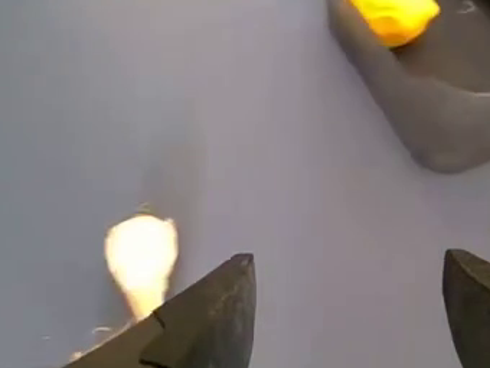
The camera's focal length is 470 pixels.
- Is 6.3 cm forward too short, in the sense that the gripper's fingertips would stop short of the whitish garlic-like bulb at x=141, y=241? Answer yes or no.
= yes
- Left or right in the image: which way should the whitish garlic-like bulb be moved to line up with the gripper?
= right
